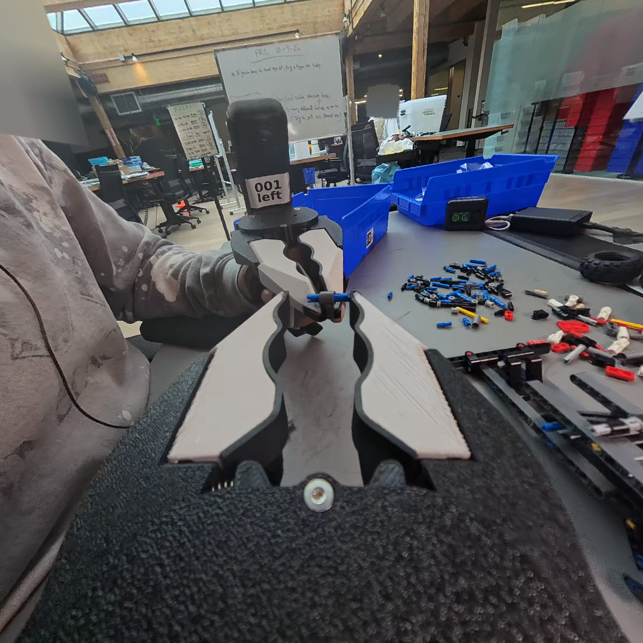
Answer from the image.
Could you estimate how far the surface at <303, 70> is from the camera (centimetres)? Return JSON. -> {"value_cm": 198.6}
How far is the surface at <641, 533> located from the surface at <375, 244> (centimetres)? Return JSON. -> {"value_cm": 51.5}
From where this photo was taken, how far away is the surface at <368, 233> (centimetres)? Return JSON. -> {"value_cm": 50.2}
